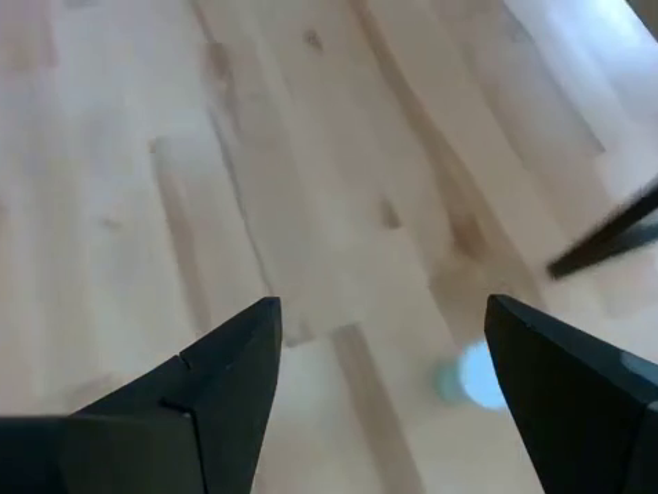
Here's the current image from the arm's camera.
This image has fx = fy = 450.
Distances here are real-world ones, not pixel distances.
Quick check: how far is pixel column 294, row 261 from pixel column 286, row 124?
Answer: 9.4 centimetres
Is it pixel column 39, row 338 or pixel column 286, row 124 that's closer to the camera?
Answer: pixel column 39, row 338
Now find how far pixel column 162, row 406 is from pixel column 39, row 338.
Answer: 23.5 centimetres
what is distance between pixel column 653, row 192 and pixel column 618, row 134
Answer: 15.0 centimetres
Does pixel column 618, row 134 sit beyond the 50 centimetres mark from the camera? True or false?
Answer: false
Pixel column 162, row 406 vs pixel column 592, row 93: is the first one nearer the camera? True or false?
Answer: true
